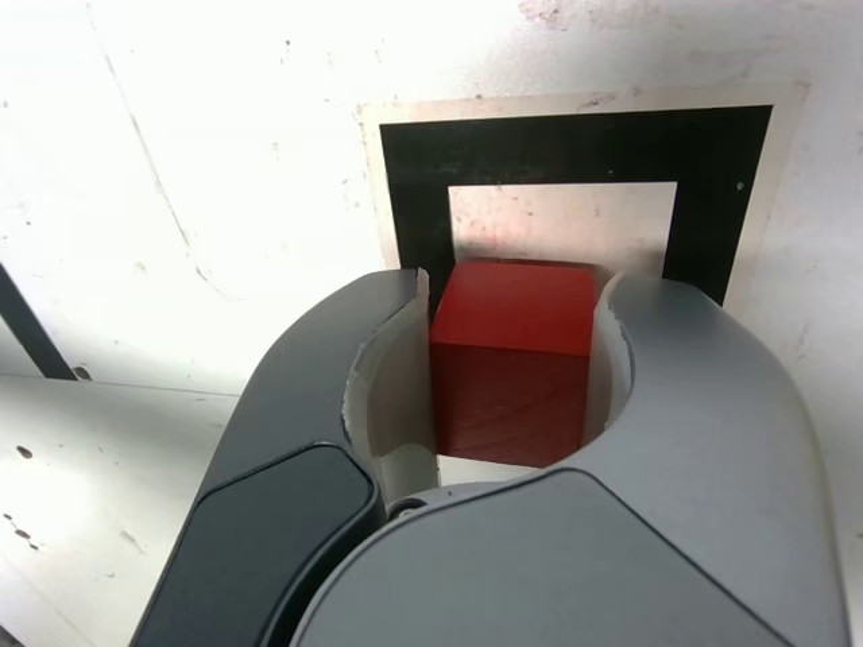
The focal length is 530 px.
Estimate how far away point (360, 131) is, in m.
0.15
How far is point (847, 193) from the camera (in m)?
0.13
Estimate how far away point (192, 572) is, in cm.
6.2
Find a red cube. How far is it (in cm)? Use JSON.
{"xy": [514, 322], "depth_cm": 12.6}
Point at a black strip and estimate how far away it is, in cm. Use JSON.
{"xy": [46, 349], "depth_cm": 23.9}
